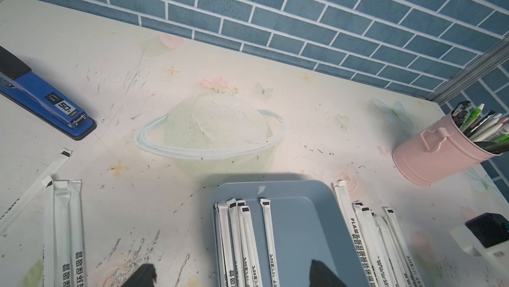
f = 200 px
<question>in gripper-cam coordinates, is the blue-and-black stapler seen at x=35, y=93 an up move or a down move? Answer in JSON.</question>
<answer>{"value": "up"}</answer>
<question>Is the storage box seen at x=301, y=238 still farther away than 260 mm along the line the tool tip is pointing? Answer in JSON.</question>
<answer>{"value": false}</answer>
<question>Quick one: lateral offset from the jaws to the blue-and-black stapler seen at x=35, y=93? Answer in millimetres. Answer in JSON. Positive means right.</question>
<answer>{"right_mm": -251}</answer>
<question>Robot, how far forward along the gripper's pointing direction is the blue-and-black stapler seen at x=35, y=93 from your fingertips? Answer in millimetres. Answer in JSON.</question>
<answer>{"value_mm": 201}</answer>
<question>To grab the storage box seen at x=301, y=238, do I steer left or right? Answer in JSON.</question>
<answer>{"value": "right"}</answer>
